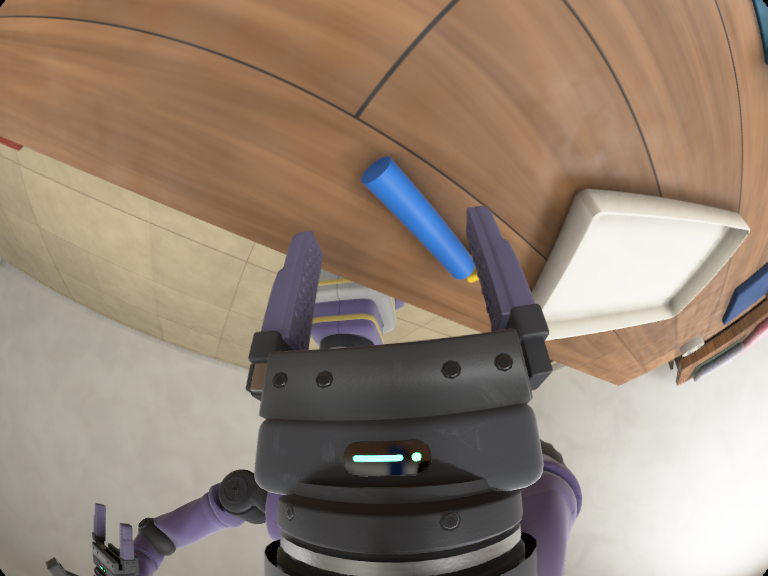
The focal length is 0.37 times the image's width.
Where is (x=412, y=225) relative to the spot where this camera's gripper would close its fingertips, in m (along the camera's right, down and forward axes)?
(0.015, -0.013, 0.048)

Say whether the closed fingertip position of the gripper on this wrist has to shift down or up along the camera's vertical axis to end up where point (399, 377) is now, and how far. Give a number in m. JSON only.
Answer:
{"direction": "down", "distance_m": 0.047}

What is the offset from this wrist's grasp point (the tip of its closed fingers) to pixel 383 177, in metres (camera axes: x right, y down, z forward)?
(-0.003, -0.034, 0.019)

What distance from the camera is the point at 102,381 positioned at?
1694mm

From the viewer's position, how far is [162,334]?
2.19 metres

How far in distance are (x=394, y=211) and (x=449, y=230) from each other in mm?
45

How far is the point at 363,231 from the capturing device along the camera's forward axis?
0.21 metres

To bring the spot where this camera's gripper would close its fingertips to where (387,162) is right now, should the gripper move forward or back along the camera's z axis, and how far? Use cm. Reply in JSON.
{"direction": "forward", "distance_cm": 2.1}

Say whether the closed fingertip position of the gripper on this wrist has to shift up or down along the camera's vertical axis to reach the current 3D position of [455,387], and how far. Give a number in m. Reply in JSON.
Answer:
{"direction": "down", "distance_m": 0.049}

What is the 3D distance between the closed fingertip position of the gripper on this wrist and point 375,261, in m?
0.11

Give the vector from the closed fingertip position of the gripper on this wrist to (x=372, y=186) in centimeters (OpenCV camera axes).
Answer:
(-0.9, -3.1, 2.4)

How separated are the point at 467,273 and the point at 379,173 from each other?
0.350 feet

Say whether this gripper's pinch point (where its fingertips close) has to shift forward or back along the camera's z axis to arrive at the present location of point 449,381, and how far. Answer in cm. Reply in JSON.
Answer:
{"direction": "back", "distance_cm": 6.5}

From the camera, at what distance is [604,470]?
1.81 metres

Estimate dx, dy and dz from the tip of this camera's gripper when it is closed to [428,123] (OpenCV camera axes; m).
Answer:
(0.022, -0.066, 0.012)

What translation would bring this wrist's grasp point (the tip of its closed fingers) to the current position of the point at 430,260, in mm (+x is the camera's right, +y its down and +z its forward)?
(36, 3, 107)

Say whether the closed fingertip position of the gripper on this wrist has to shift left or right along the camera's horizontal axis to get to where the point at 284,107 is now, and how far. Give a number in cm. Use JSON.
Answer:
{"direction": "left", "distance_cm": 5.7}

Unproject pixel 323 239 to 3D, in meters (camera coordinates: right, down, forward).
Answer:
(-0.046, -0.037, 0.214)

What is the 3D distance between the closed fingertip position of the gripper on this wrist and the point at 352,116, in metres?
0.07

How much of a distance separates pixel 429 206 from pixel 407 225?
0.02 m
